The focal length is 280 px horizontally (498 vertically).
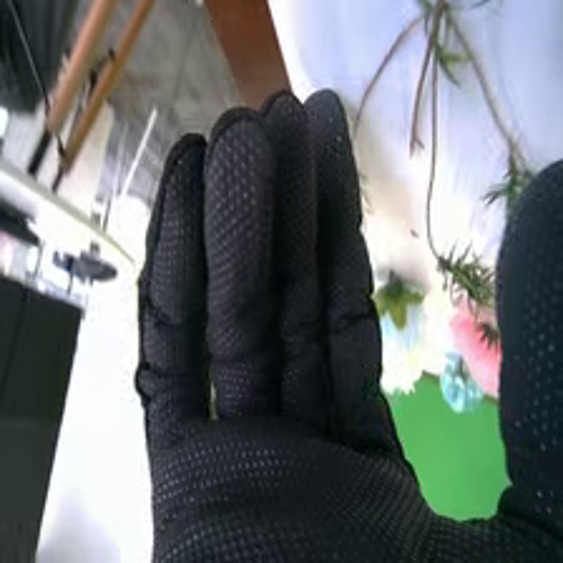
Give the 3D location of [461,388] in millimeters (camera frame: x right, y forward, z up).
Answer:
(195, 310, -67)

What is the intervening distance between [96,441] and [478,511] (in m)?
3.007

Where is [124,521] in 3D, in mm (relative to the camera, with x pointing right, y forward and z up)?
(-1425, 2508, -1213)

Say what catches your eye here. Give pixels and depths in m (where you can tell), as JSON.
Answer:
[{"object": "cream flower", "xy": [408, 358]}, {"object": "green cloth", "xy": [441, 458], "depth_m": 1.110}]

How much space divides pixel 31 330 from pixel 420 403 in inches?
49.56

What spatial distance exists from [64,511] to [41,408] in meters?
2.781

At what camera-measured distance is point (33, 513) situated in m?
0.606

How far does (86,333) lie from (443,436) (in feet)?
10.377

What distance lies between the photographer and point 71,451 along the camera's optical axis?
2709mm

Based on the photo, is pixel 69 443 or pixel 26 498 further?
pixel 69 443

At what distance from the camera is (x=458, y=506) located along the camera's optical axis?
1.060 m

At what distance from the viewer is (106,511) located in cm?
255.0

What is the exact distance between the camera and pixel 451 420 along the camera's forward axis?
111.3 cm

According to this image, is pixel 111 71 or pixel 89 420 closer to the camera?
pixel 111 71

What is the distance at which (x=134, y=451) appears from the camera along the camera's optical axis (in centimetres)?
259.3

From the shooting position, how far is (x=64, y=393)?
62.9 cm

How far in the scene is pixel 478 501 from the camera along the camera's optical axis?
3.393 feet

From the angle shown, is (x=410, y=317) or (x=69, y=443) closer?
(x=410, y=317)
